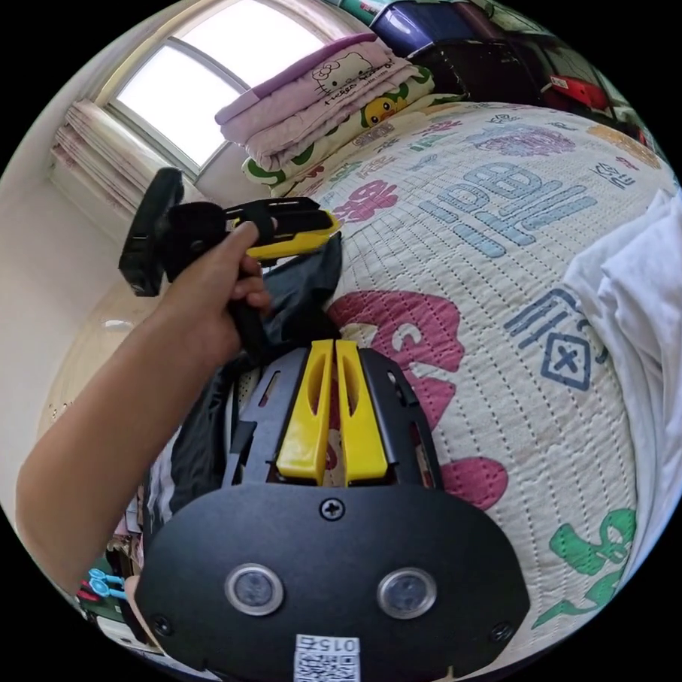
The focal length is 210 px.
hey which is further back, the spot at 457,395 or the spot at 222,170
The spot at 222,170.

Estimate depth: the spot at 301,171. In meters, please. Roughly is fine.
1.06 meters.

From the camera's point of view, is the spot at 308,185 or the spot at 515,308 farther away?
The spot at 308,185.

